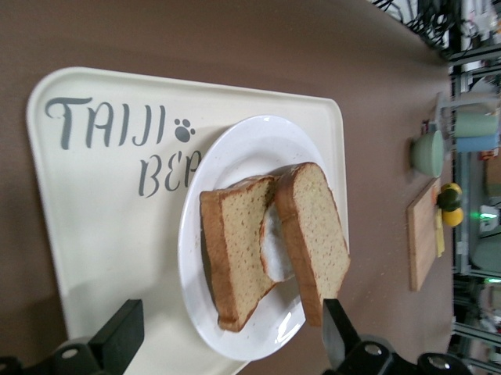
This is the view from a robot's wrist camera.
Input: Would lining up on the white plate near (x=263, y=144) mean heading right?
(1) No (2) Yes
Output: 2
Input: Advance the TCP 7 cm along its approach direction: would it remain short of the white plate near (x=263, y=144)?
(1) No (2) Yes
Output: 2
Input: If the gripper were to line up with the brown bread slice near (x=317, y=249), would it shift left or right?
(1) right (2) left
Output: 1
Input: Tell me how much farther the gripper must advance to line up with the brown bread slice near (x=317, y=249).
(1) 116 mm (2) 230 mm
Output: 1
